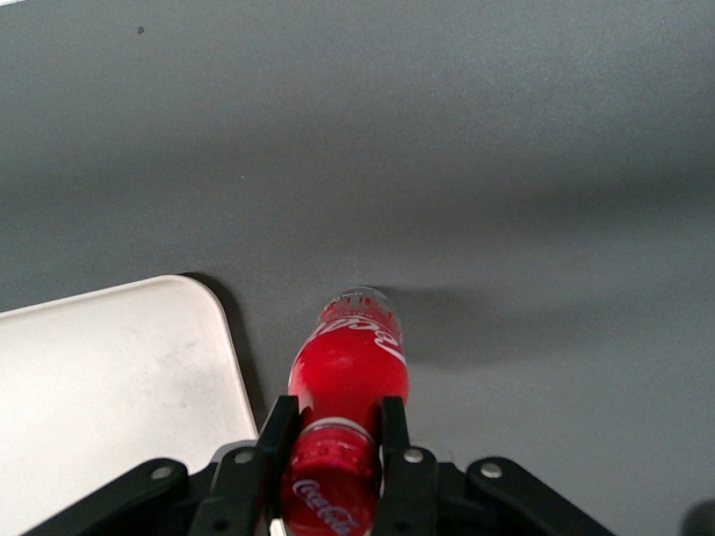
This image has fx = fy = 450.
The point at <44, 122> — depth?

11.3 inches.

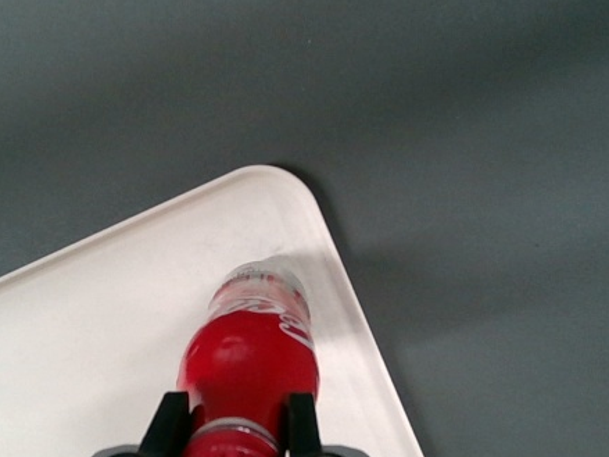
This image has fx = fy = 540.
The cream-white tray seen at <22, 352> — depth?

12.8 inches.

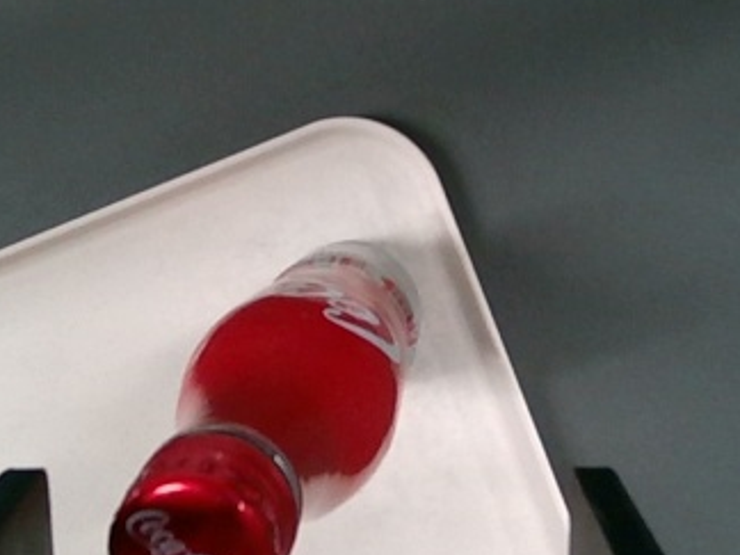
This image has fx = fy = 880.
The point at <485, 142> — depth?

12.0 inches.

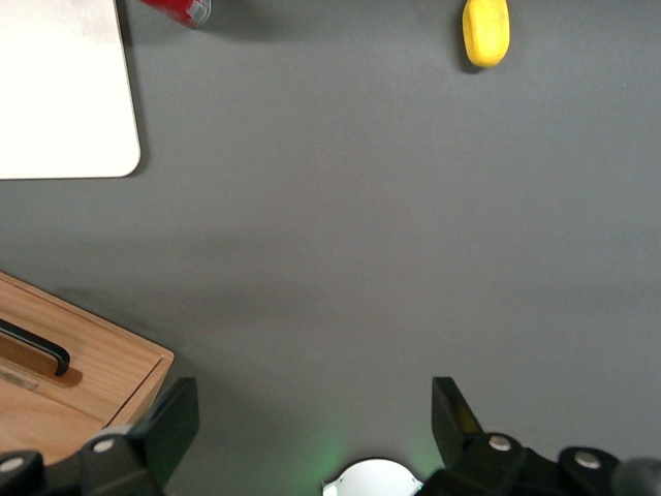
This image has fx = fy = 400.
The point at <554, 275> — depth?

22.7 inches.

